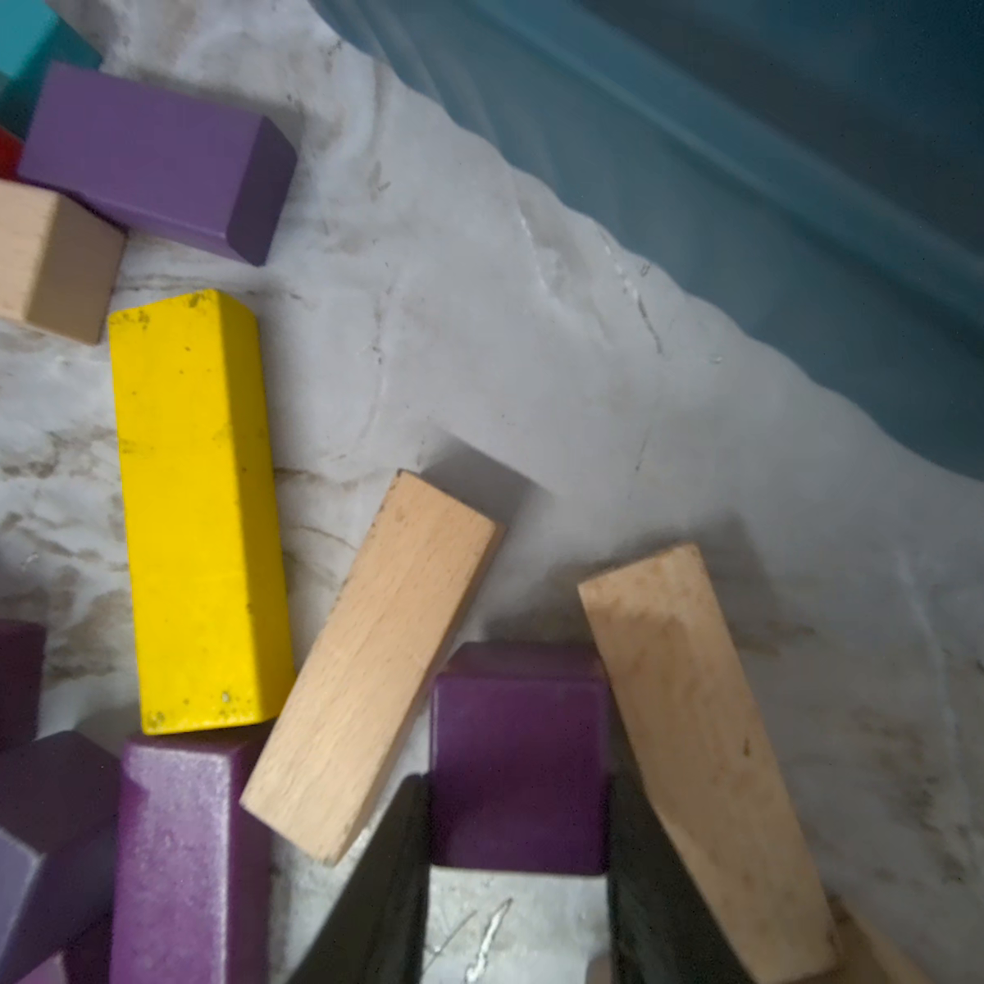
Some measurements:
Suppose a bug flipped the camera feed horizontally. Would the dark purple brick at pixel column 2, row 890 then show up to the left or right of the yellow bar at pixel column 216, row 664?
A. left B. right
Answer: B
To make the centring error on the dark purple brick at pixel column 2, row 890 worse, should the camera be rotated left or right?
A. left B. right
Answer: B
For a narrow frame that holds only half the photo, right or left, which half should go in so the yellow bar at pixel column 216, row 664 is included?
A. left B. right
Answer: A
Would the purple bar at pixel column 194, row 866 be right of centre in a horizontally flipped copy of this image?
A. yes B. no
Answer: A
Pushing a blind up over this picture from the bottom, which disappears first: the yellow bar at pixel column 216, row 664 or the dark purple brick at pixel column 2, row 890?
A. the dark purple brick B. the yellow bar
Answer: A
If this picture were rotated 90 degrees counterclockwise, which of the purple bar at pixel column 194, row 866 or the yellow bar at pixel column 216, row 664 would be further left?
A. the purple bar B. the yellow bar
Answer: B
